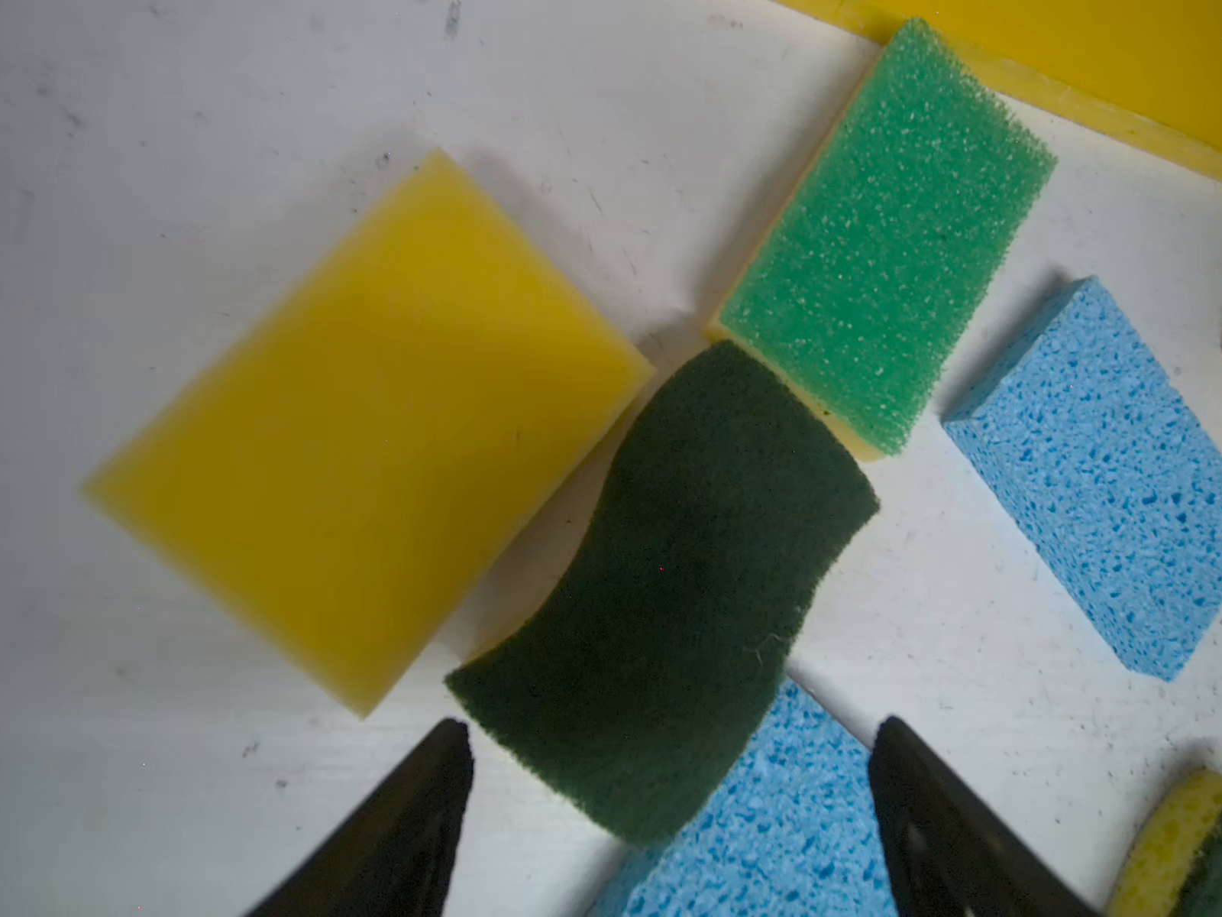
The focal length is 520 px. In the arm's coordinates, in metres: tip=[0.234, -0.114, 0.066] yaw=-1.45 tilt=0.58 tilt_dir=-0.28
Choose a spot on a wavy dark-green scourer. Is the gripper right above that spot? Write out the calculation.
Wavy dark-green scourer: pixel (667, 547)
Spot straight below the gripper: (628, 677)
Offset right in the image: about 0.010 m
Offset up in the image: about 0.029 m
Image right, in the arm's axes = (cos(yaw), sin(yaw)) = (cos(-1.45), sin(-1.45)) = (0.121, -0.993)
Image up, in the arm's axes = (-sin(yaw), cos(yaw)) = (0.993, 0.121)
Move = offset right * image right + offset up * image up = 0.010 * (0.121, -0.993) + 0.029 * (0.993, 0.121) = (0.030, -0.006) m
Goal = tip + move = (0.234, -0.114) + (0.030, -0.006) = (0.264, -0.120) m
Length of the move = sqrt(0.030^2 + (-0.006)^2) = 0.031 m
Lined up (within 0.02 m)? 0.031 >= 0.02, so no
